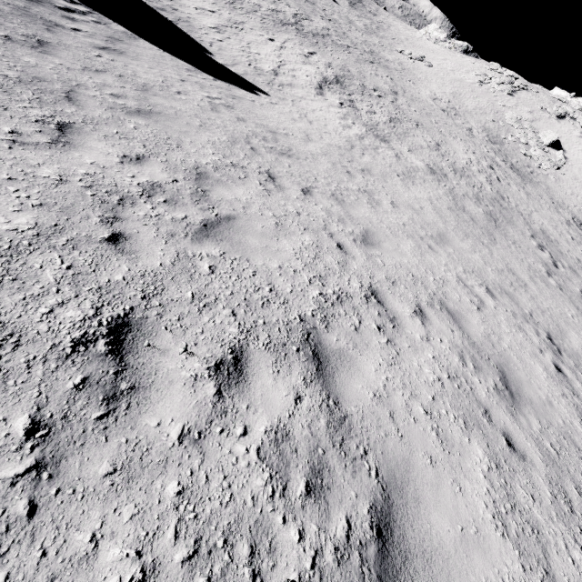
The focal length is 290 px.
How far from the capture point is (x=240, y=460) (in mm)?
2375

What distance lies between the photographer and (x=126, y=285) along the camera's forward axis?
3031 millimetres

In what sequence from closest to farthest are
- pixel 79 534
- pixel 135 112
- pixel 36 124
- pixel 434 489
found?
pixel 79 534
pixel 434 489
pixel 36 124
pixel 135 112

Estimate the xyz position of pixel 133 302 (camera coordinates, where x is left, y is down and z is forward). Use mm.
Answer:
(1589, 115, 2932)

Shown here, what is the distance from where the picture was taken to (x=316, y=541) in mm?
2221

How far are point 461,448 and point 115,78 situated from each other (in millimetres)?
10432

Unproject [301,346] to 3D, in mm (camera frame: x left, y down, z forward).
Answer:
(-129, 680, 3596)

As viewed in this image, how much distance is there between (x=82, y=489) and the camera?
5.92 ft

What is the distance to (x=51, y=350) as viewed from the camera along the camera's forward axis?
226cm

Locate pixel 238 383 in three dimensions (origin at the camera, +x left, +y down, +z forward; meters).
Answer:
(0.51, 0.91, 2.86)

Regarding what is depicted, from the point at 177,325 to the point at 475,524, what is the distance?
3628 mm

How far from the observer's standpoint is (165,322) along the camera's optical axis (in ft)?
9.68

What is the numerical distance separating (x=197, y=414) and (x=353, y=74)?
27.9m

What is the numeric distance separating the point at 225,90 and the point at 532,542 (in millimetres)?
14428

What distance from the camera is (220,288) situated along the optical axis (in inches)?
144

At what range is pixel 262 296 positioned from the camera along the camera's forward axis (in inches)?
154

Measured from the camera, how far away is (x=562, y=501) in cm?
379

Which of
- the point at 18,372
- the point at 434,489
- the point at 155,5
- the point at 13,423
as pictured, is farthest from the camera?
the point at 155,5

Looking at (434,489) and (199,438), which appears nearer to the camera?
(199,438)

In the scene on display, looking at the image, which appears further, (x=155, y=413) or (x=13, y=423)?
(x=155, y=413)

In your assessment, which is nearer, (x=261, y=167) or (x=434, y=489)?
(x=434, y=489)

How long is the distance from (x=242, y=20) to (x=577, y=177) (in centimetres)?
3689

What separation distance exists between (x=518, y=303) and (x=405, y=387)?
7.29 meters
